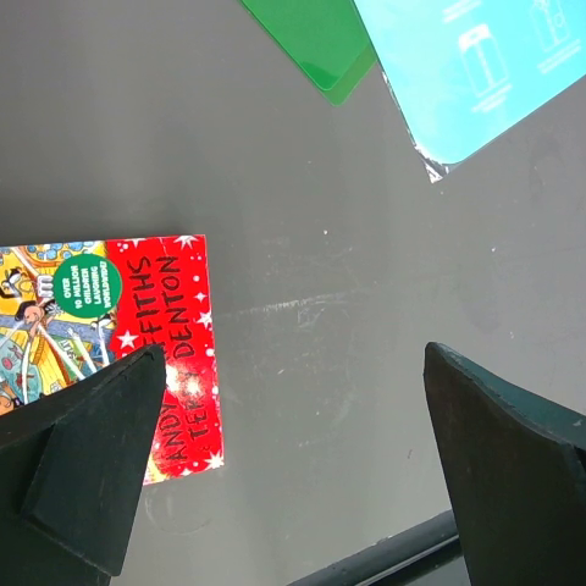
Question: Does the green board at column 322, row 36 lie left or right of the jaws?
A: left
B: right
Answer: B

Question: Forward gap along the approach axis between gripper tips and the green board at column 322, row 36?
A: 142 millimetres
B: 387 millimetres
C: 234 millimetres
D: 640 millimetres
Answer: C

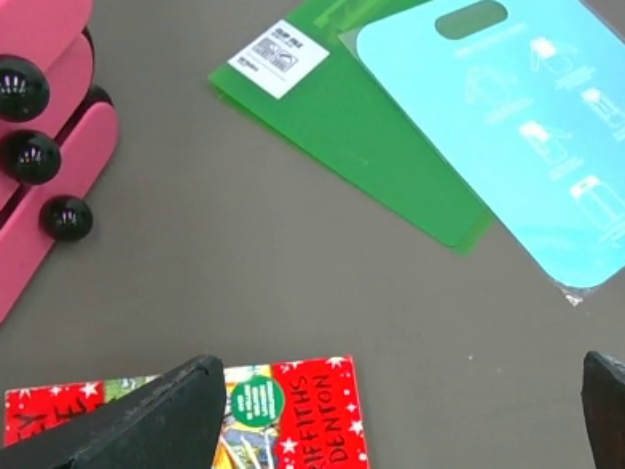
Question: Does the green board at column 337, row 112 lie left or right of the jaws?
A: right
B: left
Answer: B

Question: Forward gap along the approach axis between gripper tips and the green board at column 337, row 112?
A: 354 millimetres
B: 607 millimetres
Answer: A

